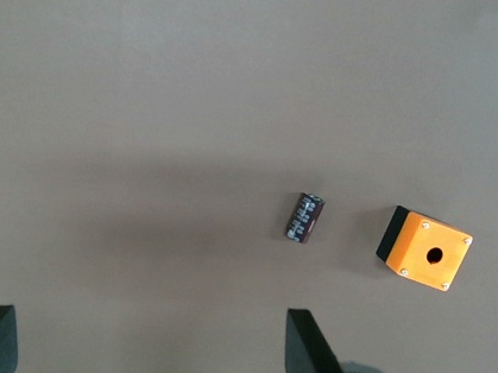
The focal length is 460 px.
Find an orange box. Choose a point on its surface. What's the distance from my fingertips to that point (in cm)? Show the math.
Where the fingertips would meet: at (155, 320), depth ≈ 16.4 cm
Orange box: at (418, 246), depth ≈ 56.2 cm
Ahead = object depth − fingertip depth = 56.2 − 16.4 = 39.8 cm
Right of the fingertips ≈ 29.7 cm
Down from the fingertips ≈ 5.6 cm
Straight-line distance = √(ahead² + right² + down²) = √(39.8² + 29.7² + 5.6²) = 50.0 cm
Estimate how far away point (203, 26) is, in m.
0.57
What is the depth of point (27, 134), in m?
0.59
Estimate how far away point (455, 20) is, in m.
0.57
